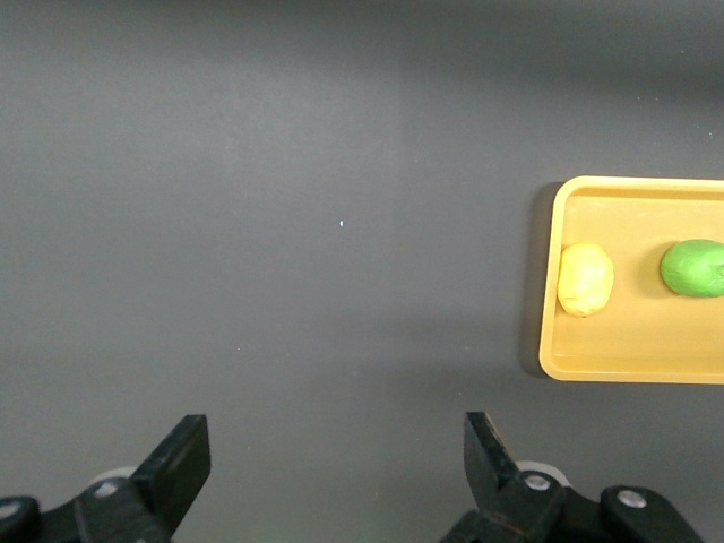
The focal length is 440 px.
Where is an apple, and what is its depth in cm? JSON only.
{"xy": [694, 267], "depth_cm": 51.3}
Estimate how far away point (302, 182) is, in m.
0.558
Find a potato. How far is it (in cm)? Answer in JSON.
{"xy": [585, 278], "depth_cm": 52.4}
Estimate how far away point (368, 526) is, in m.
0.631
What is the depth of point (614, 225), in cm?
56.2
